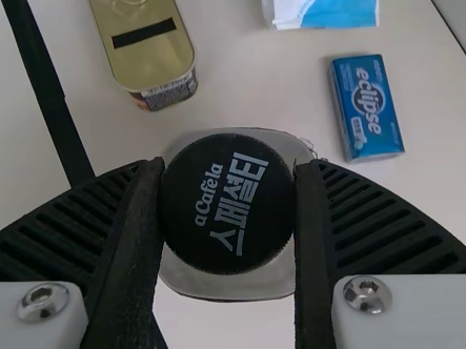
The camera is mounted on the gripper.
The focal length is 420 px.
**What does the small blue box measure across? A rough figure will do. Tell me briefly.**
About 0.04 metres, judging by the image.

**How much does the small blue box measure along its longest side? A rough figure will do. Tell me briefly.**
I make the small blue box about 0.08 metres.

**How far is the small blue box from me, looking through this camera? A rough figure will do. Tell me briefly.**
0.30 metres or so.

